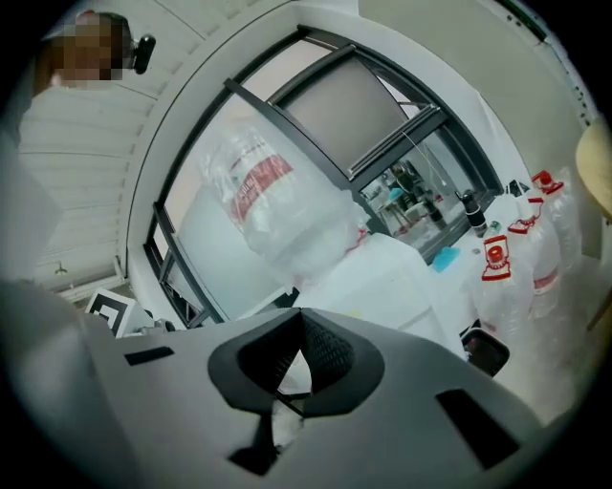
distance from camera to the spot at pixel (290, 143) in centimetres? about 31.3cm
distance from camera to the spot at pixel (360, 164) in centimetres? about 73.5cm
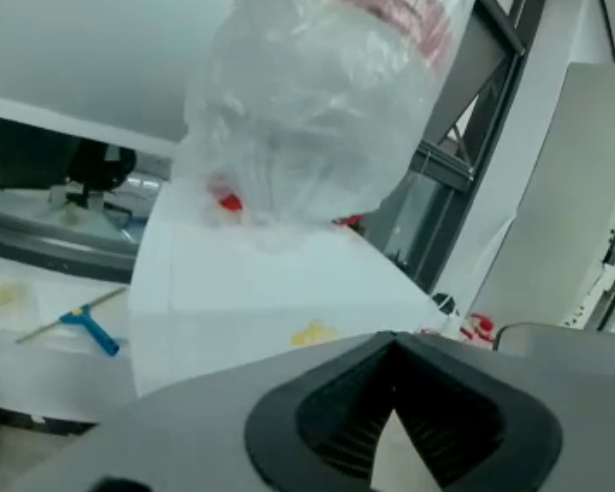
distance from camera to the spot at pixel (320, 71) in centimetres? about 17.2cm
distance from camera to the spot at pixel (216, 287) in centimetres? about 19.4cm
